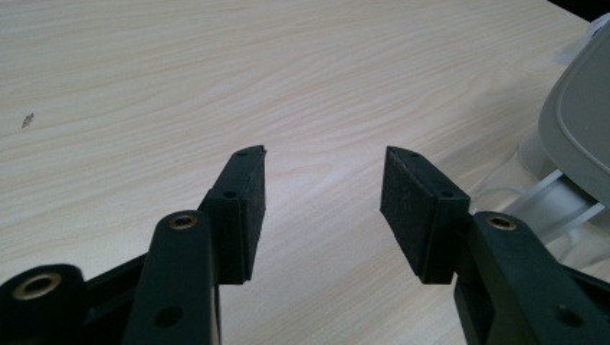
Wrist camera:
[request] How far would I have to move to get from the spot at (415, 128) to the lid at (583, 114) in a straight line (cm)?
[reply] 16 cm
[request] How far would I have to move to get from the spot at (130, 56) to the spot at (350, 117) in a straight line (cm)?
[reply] 22 cm
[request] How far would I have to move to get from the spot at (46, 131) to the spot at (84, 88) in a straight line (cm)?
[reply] 5 cm
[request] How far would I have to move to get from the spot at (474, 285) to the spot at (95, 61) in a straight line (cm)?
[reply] 34 cm
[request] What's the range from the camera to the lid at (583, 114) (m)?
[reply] 0.12 m
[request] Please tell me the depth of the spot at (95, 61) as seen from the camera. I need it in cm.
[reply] 29 cm
